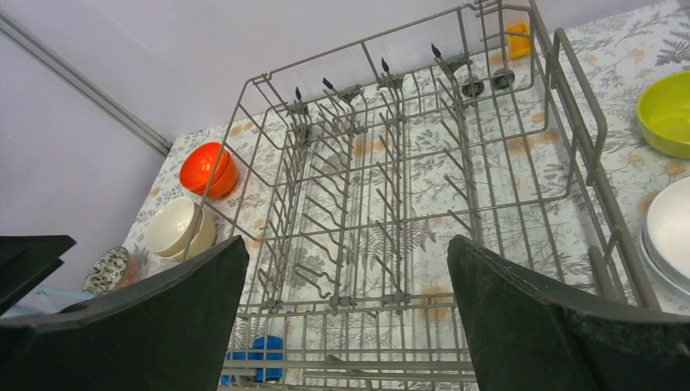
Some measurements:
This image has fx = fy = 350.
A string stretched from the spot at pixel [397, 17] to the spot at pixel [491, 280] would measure 62 cm.
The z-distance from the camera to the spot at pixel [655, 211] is 31 cm.
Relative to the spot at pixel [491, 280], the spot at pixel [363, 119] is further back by 59 cm.
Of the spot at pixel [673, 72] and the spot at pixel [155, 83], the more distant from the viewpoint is the spot at pixel [155, 83].
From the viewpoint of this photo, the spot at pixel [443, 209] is 51 cm away.
